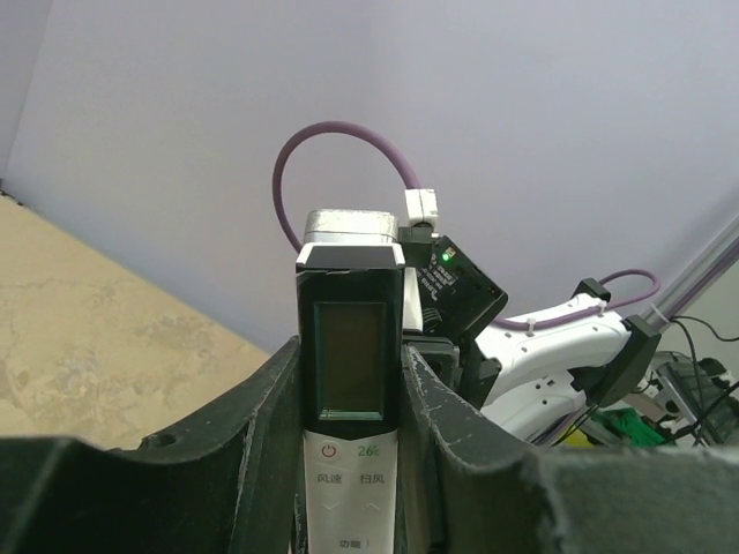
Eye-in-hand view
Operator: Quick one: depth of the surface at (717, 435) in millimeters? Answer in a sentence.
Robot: The distance between the camera and the surface at (717, 435) comes out to 621 millimetres.
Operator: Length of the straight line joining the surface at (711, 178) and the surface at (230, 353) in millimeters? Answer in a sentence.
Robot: The vector from the surface at (711, 178) to the surface at (230, 353) has a length of 766 millimetres.
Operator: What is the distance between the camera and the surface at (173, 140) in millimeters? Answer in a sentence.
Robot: The estimated depth of the surface at (173, 140) from the camera is 713 millimetres.
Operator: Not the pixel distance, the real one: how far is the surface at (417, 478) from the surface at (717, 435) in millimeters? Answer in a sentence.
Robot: The estimated distance from the surface at (717, 435) to the surface at (417, 478) is 735 millimetres.
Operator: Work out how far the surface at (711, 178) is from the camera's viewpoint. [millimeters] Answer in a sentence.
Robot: Measured from the camera, the surface at (711, 178) is 634 millimetres away.
